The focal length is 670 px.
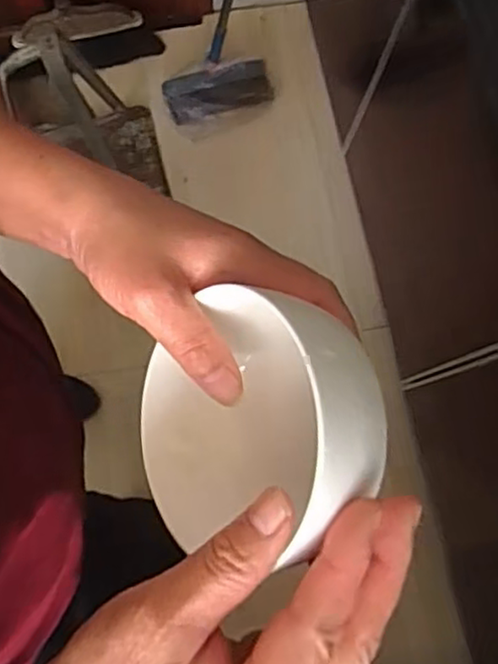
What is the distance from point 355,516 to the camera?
0.764 ft

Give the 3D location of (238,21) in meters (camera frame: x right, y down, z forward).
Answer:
(-0.024, -0.731, 1.471)

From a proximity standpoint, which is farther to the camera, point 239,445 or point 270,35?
point 270,35

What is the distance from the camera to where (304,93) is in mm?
1498

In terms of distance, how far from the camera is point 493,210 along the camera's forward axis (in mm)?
1568

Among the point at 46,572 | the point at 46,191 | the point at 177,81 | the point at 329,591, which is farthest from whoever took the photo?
the point at 177,81

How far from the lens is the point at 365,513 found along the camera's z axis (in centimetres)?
23.3

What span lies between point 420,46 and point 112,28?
26.08 inches

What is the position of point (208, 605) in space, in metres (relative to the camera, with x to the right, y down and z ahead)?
(-0.014, 0.084, 0.229)

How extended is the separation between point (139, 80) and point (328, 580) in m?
1.42

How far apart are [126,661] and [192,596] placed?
0.03 m

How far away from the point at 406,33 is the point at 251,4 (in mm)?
364

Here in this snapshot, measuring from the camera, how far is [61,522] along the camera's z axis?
400 millimetres

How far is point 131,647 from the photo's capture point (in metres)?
0.23

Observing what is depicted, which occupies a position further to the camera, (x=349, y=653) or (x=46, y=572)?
(x=46, y=572)

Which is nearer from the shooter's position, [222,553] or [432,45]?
[222,553]

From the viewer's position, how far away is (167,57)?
1.43 metres

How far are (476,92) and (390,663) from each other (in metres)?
1.12

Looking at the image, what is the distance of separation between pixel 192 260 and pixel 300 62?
134.9cm

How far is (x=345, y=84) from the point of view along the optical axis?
4.815 ft

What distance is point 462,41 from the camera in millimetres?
1331

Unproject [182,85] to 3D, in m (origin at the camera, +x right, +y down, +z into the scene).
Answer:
(-0.137, -0.514, 1.313)

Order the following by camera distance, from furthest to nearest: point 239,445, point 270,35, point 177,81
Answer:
point 270,35, point 177,81, point 239,445
